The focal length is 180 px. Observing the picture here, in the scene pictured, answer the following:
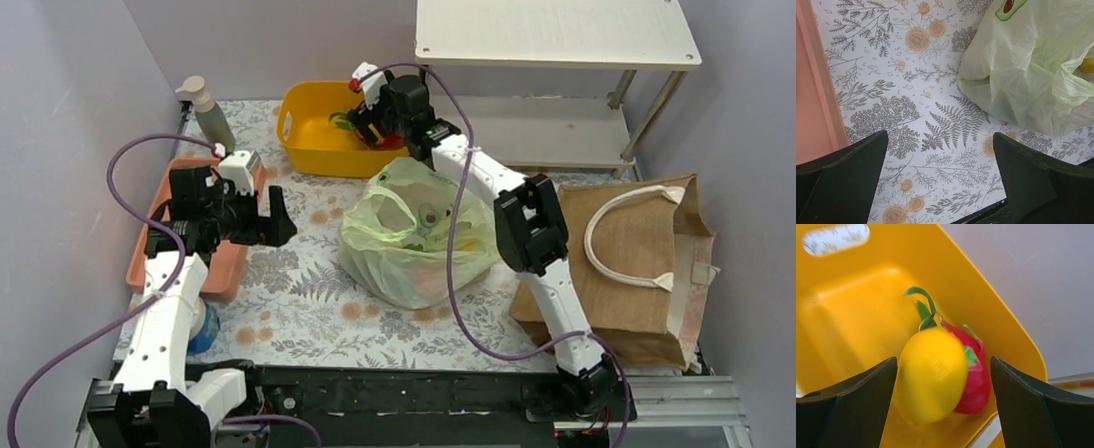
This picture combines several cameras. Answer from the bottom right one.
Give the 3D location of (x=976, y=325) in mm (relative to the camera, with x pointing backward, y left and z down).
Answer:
(-277, -47, -18)

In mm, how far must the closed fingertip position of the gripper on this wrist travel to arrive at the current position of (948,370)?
9

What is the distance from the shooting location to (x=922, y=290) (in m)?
0.284

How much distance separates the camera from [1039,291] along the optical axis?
0.270m

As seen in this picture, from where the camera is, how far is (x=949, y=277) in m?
0.273

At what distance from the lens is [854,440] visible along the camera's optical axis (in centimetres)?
8.1

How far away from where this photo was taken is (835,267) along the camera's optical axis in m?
0.252

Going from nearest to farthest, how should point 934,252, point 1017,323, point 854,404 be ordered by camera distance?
1. point 854,404
2. point 1017,323
3. point 934,252

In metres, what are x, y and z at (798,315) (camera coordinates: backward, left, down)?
(-0.228, 0.185, -0.029)

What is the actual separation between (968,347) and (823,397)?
0.168 meters

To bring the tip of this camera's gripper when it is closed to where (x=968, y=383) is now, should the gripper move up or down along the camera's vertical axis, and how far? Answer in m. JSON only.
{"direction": "down", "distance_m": 0.030}

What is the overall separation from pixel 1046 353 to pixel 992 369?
22.8 centimetres

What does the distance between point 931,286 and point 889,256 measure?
84 millimetres

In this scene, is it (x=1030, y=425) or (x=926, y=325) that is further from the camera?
(x=926, y=325)

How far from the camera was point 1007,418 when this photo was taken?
11.0 cm

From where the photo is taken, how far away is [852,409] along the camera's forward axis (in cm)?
7.9

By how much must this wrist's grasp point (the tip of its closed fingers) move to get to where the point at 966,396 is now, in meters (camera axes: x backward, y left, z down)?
(-0.055, -0.025, 0.046)

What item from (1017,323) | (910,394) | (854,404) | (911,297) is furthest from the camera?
(911,297)

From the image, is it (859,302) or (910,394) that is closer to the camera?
(910,394)

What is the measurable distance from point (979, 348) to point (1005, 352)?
44mm

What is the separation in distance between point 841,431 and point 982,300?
21.8 cm

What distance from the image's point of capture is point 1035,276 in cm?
26.2

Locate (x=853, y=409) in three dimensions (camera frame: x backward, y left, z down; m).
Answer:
(-0.079, 0.040, 0.031)

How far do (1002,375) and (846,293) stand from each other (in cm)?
26.8

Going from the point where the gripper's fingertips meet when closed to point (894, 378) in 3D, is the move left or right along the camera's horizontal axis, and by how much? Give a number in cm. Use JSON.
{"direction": "left", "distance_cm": 3.8}

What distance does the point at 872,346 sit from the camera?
27.1 cm
